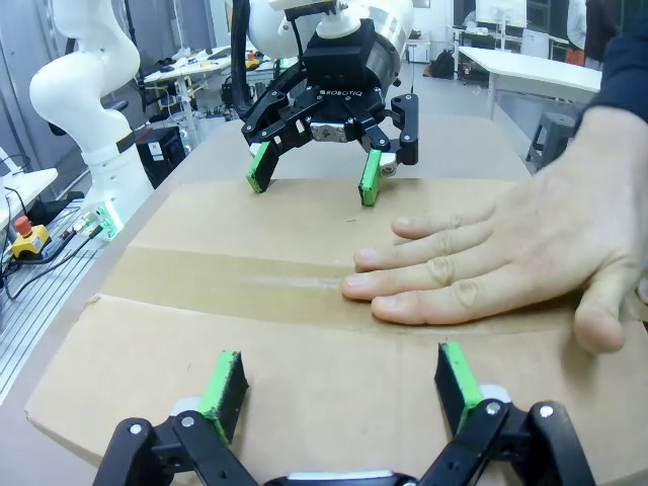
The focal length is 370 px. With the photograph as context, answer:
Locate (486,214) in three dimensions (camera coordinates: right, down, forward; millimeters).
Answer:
(94, -23, 198)

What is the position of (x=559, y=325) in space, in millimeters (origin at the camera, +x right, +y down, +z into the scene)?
(118, 36, 156)

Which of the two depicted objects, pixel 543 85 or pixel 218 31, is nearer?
pixel 543 85

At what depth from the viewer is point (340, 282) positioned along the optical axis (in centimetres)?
20.5

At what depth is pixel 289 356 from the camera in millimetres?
154

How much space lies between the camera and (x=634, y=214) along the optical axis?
0.13 m

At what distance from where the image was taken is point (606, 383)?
0.12 meters

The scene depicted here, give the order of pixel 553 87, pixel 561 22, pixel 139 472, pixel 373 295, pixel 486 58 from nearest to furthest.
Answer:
pixel 139 472, pixel 373 295, pixel 553 87, pixel 486 58, pixel 561 22

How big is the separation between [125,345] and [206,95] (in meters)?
2.32

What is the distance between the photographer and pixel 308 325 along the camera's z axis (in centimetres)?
18.1

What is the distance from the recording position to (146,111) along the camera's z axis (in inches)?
106.74

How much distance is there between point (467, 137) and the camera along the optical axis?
0.61 metres

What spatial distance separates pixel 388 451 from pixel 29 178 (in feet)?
3.76

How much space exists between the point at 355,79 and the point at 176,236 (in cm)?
18.6

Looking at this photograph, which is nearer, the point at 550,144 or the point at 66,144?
the point at 550,144

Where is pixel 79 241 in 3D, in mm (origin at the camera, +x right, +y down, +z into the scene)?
(-528, -27, 667)

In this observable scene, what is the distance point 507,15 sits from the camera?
329.1 cm

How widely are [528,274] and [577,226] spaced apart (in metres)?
0.04

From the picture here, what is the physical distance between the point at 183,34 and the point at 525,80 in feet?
15.93

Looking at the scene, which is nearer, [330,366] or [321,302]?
[330,366]

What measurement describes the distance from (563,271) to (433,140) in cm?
50.9

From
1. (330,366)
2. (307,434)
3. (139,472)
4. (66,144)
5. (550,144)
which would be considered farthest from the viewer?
(66,144)

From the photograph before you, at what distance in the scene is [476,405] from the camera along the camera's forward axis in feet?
0.32
